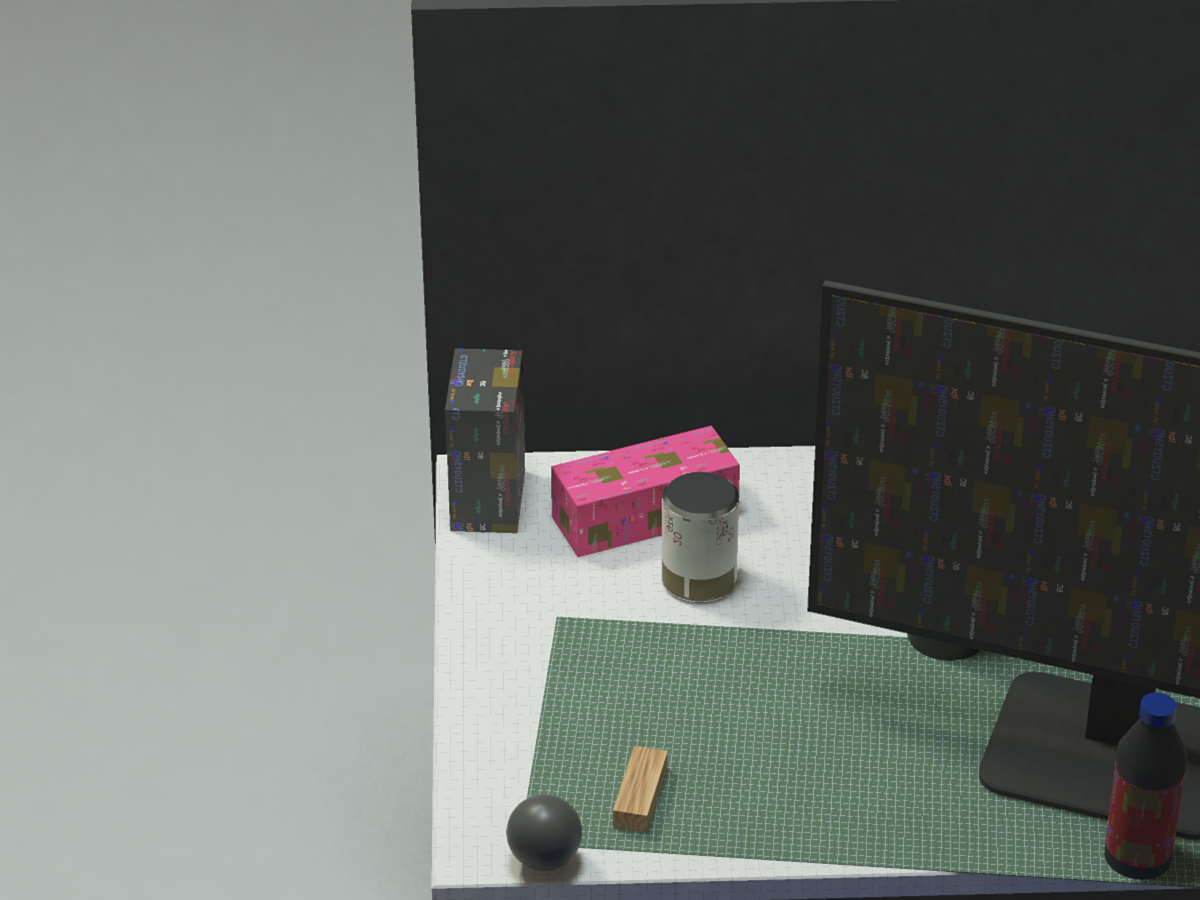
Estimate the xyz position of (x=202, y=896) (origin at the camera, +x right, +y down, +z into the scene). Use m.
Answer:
(-0.505, 0.567, 3.994)

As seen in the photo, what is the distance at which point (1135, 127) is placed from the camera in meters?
3.171

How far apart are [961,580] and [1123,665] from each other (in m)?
0.162

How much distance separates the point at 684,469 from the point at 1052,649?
46.6cm

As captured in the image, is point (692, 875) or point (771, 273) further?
point (771, 273)

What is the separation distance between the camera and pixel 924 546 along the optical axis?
9.200ft

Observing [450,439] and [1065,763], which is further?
[450,439]

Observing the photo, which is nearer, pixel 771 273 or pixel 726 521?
pixel 726 521

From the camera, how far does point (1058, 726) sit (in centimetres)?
289.6

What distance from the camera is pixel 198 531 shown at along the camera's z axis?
15.053ft

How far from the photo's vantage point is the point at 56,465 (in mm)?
4716

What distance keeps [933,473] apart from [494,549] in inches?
21.59

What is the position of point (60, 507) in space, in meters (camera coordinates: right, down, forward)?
(-0.795, 0.085, 4.634)

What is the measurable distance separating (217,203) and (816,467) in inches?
105.17

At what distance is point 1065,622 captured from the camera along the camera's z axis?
2.800 metres

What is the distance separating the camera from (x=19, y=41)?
18.812ft

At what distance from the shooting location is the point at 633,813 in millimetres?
2791

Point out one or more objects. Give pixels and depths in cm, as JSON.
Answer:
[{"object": "can", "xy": [700, 536], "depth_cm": 300.3}, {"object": "box", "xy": [485, 440], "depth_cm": 307.6}]
